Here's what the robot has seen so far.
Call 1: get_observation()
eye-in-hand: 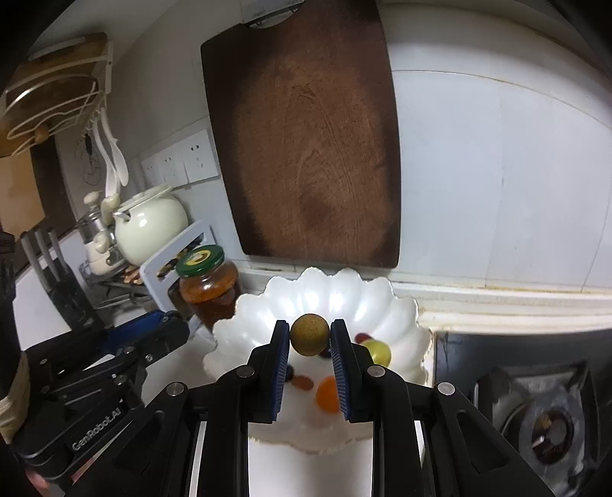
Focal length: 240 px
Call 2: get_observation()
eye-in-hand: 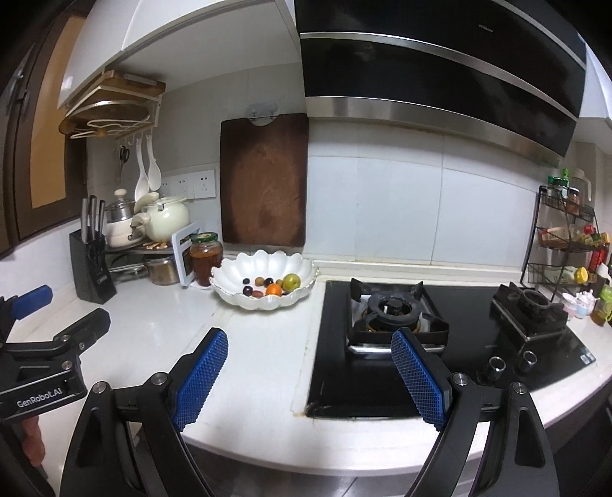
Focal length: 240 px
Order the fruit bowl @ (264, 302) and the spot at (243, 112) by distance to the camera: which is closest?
the fruit bowl @ (264, 302)
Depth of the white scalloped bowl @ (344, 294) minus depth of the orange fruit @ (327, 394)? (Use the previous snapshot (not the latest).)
about 14.9 centimetres
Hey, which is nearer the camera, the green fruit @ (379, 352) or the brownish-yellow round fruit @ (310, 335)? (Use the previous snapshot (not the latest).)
the brownish-yellow round fruit
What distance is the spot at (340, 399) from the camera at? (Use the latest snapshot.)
about 31.2 centimetres
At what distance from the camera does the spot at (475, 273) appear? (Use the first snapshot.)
about 30.6 centimetres
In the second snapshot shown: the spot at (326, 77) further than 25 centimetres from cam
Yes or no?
yes
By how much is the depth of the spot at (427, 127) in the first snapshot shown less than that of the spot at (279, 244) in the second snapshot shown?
47.5 centimetres
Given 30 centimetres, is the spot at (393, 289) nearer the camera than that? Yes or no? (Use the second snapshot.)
no
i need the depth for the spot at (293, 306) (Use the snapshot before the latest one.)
about 38.2 centimetres
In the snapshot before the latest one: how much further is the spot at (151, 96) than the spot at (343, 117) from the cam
about 8.5 centimetres
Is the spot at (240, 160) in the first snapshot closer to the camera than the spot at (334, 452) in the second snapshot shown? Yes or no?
no
